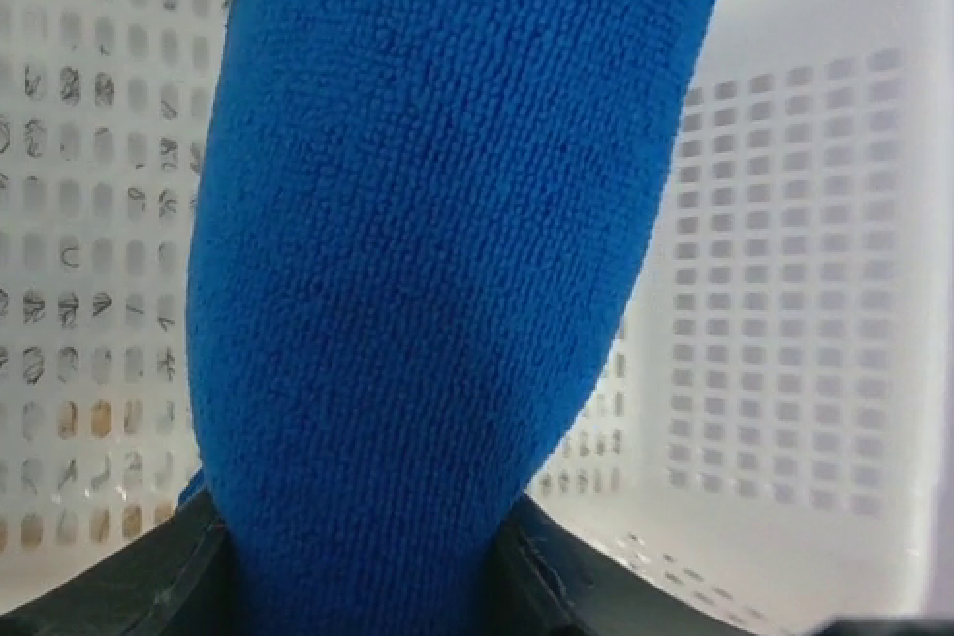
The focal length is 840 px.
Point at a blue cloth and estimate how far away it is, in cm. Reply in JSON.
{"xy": [466, 31], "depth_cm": 8.8}
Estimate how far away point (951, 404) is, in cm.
28.9
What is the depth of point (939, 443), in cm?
28.8
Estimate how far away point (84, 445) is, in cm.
24.7
